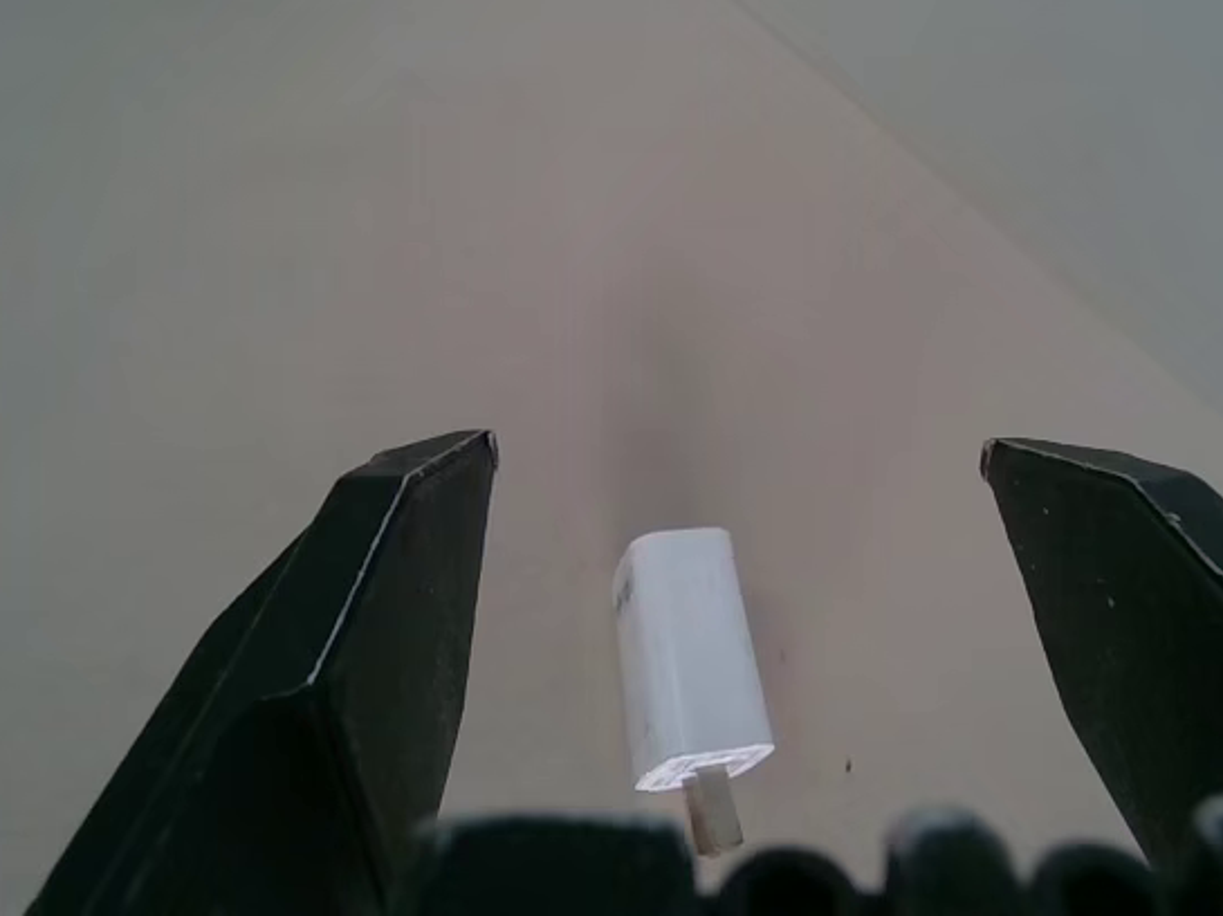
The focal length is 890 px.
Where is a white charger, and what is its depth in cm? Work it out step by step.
Pixel: (690, 688)
Edge pixels: (621, 701), (761, 683)
Apparent span = √((761 − 621)² + (701 − 683)²) = 141 px
Real span ≈ 3.0 cm
Depth = focal length × real span ÷ apparent span = 890 × 3.0 ÷ 141 = 18.9 cm
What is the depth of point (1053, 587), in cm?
8.8
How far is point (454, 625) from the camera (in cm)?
8.4
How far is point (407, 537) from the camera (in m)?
0.073
